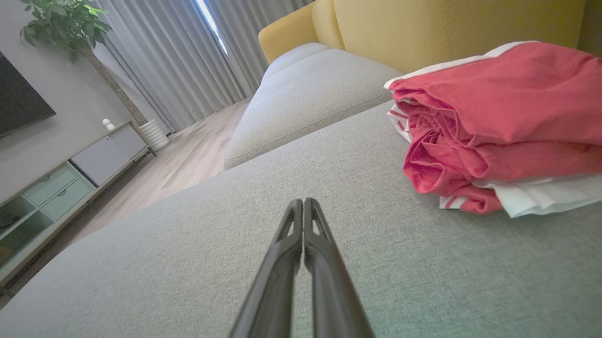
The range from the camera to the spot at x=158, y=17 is 9.5 ft.
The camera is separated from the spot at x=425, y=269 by 0.5 ft.
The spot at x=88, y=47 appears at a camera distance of 8.1 ft.
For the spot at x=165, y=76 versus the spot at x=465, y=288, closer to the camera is the spot at x=465, y=288.
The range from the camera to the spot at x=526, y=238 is 0.5 ft.
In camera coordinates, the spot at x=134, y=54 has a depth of 10.1 ft.
